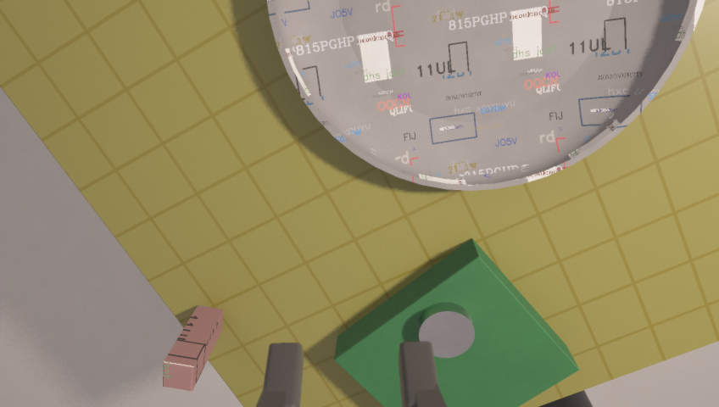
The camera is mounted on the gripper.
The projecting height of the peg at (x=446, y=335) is 0.4in.
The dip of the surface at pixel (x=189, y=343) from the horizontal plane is 90°.
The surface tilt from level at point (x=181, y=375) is 0°.
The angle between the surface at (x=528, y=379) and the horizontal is 0°.
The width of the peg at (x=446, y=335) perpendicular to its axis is 1.4in.
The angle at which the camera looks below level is 69°.
